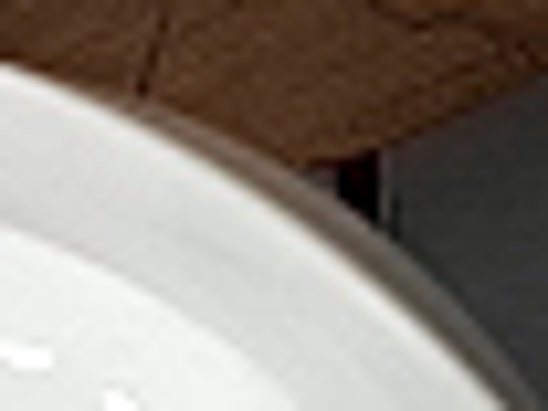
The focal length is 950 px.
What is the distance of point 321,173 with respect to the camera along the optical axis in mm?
724

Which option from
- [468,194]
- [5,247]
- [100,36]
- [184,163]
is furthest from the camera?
[100,36]

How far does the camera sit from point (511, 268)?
1.878 feet

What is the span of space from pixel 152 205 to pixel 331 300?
2.3 centimetres

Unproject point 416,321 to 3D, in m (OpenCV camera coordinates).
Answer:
(0.015, 0.012, 0.099)

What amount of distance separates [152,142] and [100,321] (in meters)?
0.044

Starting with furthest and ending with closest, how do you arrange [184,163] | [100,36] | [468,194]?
1. [100,36]
2. [468,194]
3. [184,163]

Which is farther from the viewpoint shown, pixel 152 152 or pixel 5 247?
pixel 5 247

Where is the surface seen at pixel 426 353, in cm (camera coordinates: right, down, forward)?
(1.6, 1.6, 9.8)

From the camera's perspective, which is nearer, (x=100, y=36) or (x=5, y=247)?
(x=5, y=247)

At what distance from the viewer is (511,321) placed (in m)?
0.555

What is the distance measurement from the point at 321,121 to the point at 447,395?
74.8 cm

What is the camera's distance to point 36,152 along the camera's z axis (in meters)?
0.112

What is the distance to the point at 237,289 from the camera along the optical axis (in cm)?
11.1

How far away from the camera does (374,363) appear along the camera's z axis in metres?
0.104

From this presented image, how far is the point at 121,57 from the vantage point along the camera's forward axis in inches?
40.79

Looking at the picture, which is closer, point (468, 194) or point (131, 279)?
point (131, 279)

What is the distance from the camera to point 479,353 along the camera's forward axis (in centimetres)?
10.7

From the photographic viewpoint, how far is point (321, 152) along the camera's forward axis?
0.838m

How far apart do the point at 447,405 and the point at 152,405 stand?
0.057 metres

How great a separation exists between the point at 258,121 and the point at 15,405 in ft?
2.505

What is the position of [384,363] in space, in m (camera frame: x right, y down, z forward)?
(0.012, 0.017, 0.103)
